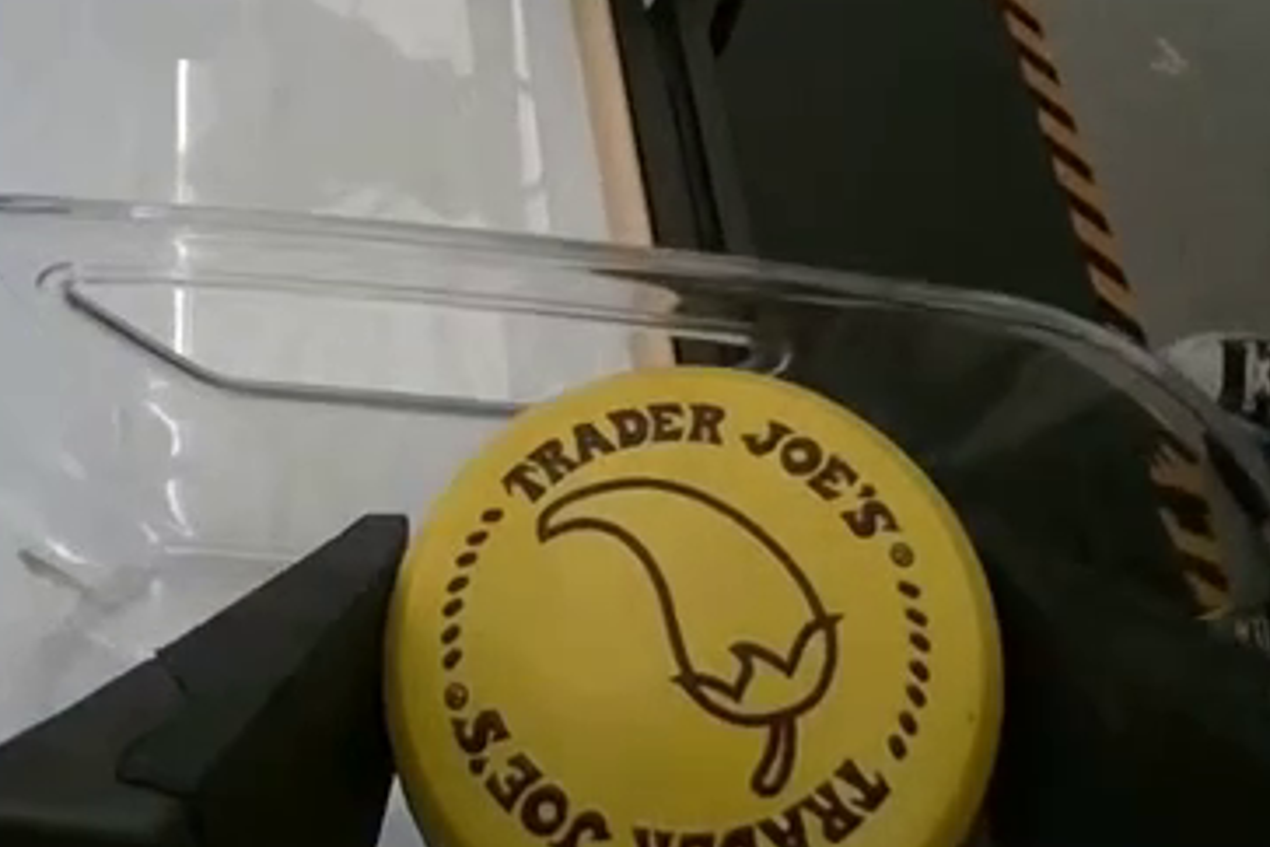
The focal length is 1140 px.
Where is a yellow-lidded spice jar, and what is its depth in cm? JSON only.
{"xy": [694, 673], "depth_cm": 8.2}
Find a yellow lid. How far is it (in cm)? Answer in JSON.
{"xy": [498, 775], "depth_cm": 8.0}
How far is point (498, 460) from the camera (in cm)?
9.0
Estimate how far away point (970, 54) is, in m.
1.233
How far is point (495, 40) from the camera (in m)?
0.245
